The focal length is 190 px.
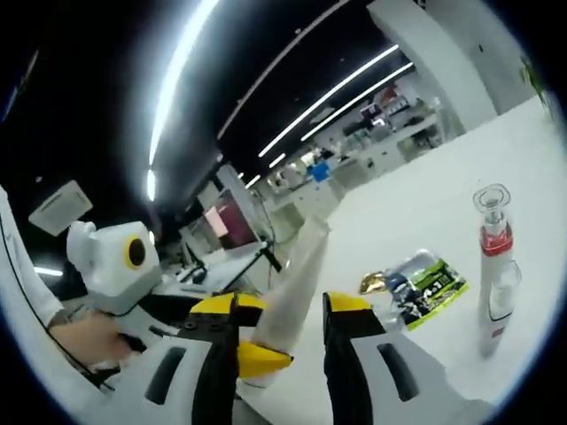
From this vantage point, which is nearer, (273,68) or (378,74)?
(273,68)

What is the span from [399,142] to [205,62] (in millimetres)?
2721

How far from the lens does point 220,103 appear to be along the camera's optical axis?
2624 millimetres

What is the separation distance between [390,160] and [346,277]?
2.133 m

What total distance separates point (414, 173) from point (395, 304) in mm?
685

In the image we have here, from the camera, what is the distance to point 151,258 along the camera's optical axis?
0.459 feet

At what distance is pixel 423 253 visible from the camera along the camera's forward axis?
0.952ft

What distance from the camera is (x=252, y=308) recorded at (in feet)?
0.478

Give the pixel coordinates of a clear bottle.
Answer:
(496, 266)

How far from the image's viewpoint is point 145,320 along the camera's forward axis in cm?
9.9

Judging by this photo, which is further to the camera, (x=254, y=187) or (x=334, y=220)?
(x=254, y=187)

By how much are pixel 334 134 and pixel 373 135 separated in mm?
1599

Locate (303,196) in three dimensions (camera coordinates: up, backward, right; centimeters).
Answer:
(27.5, -300.4, 37.1)

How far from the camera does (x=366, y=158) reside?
221.8 centimetres

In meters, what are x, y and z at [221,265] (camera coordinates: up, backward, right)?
(-0.228, -0.771, -0.255)

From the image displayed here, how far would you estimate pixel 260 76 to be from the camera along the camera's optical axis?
2.402 m

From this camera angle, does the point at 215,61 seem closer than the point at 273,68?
Yes

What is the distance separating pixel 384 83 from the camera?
3669 mm
